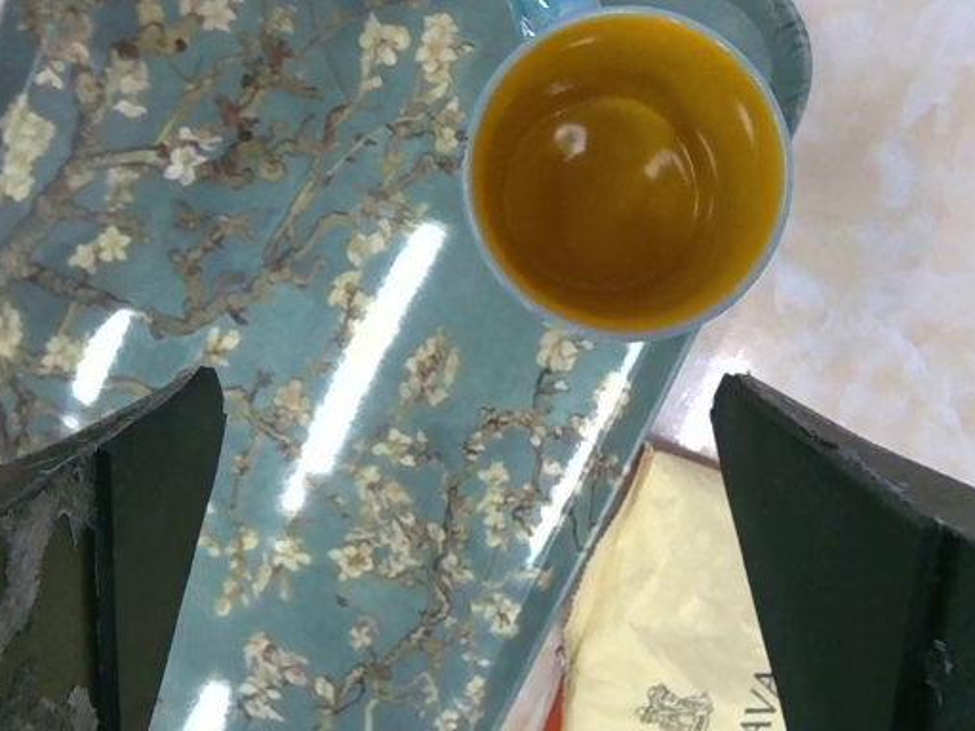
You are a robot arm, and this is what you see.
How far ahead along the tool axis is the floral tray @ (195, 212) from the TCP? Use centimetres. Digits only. 16.1
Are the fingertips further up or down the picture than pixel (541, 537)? up
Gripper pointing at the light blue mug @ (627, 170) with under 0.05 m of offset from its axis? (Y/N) N
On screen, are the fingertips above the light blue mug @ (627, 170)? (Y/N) N
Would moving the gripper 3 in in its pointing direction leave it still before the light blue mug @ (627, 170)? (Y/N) Y
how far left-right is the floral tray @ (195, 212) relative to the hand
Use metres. left by 0.118
